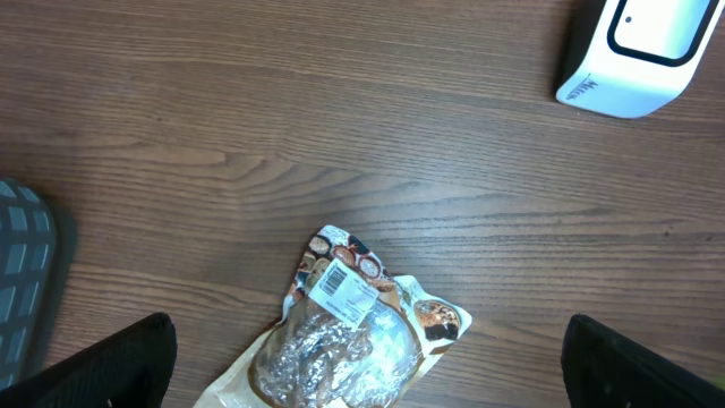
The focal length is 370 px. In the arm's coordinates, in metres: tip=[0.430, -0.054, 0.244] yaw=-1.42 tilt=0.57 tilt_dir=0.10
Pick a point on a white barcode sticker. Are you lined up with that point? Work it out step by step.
White barcode sticker: at (341, 292)
Where the gripper would land: (355, 273)
Offset right in the picture ≈ -0.012 m
Offset up in the picture ≈ -0.016 m
Picture right, in the arm's axes = (cos(yaw), sin(yaw)) = (cos(-1.42), sin(-1.42)) = (0.150, -0.989)
Picture up, in the arm's axes = (-sin(yaw), cos(yaw)) = (0.989, 0.150)
Move = offset right · picture right + offset up · picture up = -0.012 · (0.150, -0.989) + (-0.016) · (0.989, 0.150) = (-0.018, 0.009) m
New position = tip + move = (0.430, -0.054) + (-0.018, 0.009) = (0.412, -0.045) m
Distance to move = √((-0.018)² + 0.009²) = 0.02012 m
Lined up (within 0.02 m)? 0.02012 ≥ 0.02, so no
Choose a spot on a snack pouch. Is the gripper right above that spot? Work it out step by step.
Snack pouch: at (364, 333)
Where the gripper would land: (355, 273)
Offset right in the picture ≈ 0.008 m
Offset up in the picture ≈ -0.049 m
Picture right, in the arm's axes = (cos(yaw), sin(yaw)) = (cos(-1.42), sin(-1.42)) = (0.150, -0.989)
Picture up, in the arm's axes = (-sin(yaw), cos(yaw)) = (0.989, 0.150)
Move = offset right · picture right + offset up · picture up = 0.008 · (0.150, -0.989) + (-0.049) · (0.989, 0.150) = (-0.047, -0.015) m
New position = tip + move = (0.430, -0.054) + (-0.047, -0.015) = (0.383, -0.069) m
Distance to move = √((-0.047)² + (-0.015)²) = 0.049 m
Lined up (within 0.02 m)? 0.049 ≥ 0.02, so no
